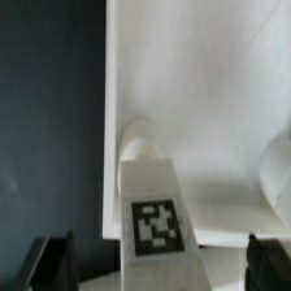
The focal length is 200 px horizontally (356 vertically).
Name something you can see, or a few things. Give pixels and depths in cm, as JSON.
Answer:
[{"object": "upright leg", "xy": [156, 215], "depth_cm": 9.3}]

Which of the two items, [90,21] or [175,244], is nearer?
[175,244]

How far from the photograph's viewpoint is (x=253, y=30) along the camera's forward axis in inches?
5.96

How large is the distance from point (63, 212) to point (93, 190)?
0.090 ft

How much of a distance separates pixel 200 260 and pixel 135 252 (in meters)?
0.025

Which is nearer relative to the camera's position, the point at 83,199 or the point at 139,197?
the point at 139,197

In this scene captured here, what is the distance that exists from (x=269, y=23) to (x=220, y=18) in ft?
0.124

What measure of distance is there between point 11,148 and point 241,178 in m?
0.182

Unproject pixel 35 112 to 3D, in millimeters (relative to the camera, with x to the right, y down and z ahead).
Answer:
(-82, -13, 151)

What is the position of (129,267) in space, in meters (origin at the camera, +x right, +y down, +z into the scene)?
(-0.007, 0.026, 0.077)

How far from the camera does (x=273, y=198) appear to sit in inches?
6.14

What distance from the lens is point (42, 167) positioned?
0.522 ft

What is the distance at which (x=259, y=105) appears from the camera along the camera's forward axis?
16.2 cm

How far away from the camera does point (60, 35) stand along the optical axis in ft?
0.470

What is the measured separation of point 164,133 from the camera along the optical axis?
159mm

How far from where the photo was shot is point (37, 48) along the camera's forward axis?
144 mm

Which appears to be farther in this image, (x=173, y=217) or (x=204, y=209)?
(x=204, y=209)

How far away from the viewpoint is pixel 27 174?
159mm
